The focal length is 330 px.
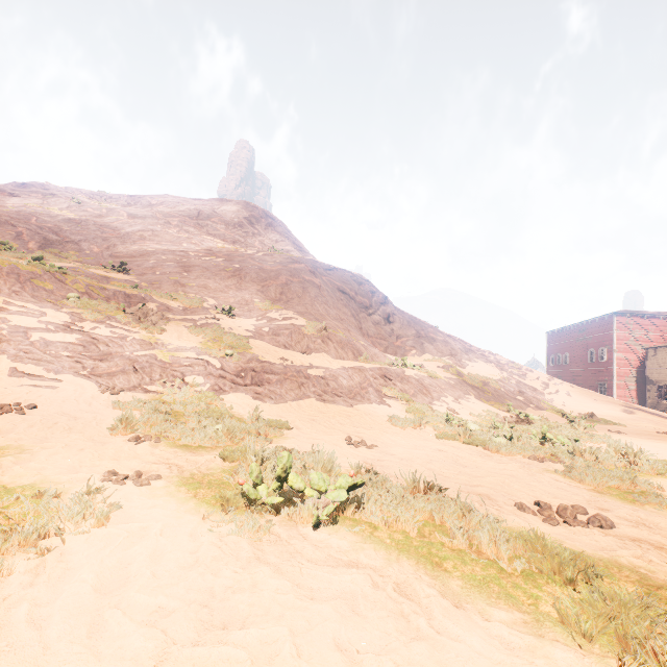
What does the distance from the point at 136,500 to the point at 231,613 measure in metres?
1.68

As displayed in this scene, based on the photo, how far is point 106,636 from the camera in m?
1.52

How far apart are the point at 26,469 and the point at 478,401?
1573 centimetres

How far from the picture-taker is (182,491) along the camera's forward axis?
3.23m

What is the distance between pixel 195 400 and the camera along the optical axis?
296 inches

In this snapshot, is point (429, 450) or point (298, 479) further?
point (429, 450)

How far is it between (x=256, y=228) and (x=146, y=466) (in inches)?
1406

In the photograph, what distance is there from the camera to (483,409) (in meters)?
14.1

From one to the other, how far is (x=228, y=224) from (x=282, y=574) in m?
35.3

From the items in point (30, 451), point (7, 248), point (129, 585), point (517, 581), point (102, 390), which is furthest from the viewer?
point (7, 248)

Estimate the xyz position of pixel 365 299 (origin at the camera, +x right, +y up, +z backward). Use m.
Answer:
(2.49, 2.65, -26.12)

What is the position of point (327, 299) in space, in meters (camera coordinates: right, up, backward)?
(-0.36, 2.15, -21.19)

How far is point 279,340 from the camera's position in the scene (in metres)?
13.3

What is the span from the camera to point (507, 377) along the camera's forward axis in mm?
22922

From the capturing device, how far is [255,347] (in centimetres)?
1168

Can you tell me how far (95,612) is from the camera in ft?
5.43

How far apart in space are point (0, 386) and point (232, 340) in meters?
5.54

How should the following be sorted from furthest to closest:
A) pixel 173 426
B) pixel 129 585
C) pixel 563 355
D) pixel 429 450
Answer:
pixel 563 355 → pixel 429 450 → pixel 173 426 → pixel 129 585

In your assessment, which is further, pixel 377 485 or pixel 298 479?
pixel 377 485

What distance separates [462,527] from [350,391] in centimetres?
790

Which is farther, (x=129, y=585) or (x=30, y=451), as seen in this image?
(x=30, y=451)

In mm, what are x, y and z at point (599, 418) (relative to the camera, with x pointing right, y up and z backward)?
(15308, -4883, -19172)

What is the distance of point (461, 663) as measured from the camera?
5.06ft
